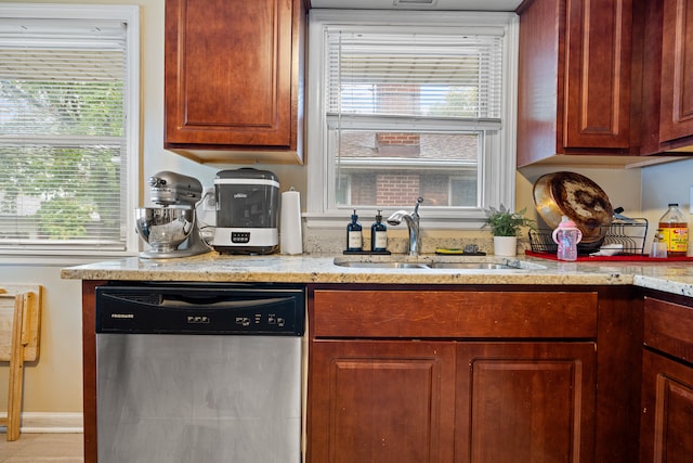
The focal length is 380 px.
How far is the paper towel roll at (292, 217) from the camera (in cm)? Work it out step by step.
Edge pixels: (291, 187), (291, 255)
Physical span ≈ 32.4 cm
Span in pixels = 255 - 187 = 68 px
Depth = focal length · physical span / span in pixels = 380 · 32.4 / 68 = 181.1 cm
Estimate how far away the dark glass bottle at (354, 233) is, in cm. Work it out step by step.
Edge pixels: (355, 210), (354, 251)
Physical span ≈ 20.0 cm
Span in pixels = √((355 - 354)² + (251 - 210)²) = 41 px
Depth = focal length · physical span / span in pixels = 380 · 20.0 / 41 = 185.4 cm
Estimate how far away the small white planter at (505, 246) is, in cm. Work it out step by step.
Edge pixels: (493, 246), (517, 246)
Physical span ≈ 11.6 cm
Span in pixels = 517 - 493 = 24 px
Depth = focal length · physical span / span in pixels = 380 · 11.6 / 24 = 183.7 cm
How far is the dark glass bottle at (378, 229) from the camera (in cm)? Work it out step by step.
Edge pixels: (378, 210), (378, 252)
Physical span ≈ 20.4 cm
Span in pixels = 252 - 210 = 42 px
Depth = focal length · physical span / span in pixels = 380 · 20.4 / 42 = 184.6 cm
